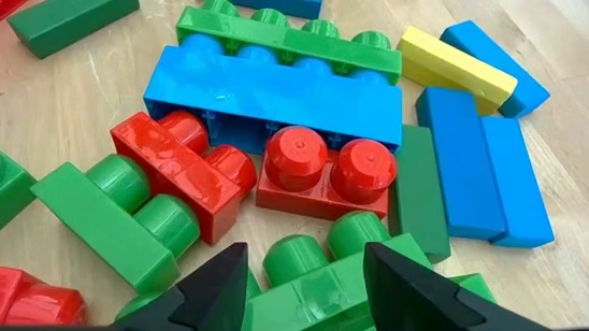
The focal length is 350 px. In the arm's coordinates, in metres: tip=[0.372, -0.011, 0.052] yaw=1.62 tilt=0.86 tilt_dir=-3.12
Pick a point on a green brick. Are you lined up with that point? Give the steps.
Green brick: at (341, 296)
Spot straight below the gripper: (299, 281)
Error right in the image ≈ 0.016 m
Error up in the image ≈ -0.006 m
Image right, in the arm's axes = (cos(yaw), sin(yaw)) = (cos(1.62), sin(1.62)) = (-0.049, 0.999)
Image up, in the arm's axes = (-sin(yaw), cos(yaw)) = (-0.999, -0.049)
Move = error right · image right + error up · image up = 0.016 · (-0.049, 0.999) + (-0.006) · (-0.999, -0.049) = (0.005, 0.016) m
New position = tip + move = (0.372, -0.011) + (0.005, 0.016) = (0.377, 0.005) m
Length of the move = √(0.005² + 0.016²) = 0.017 m
Lined up (within 0.02 m)? 0.017 < 0.02, so yes
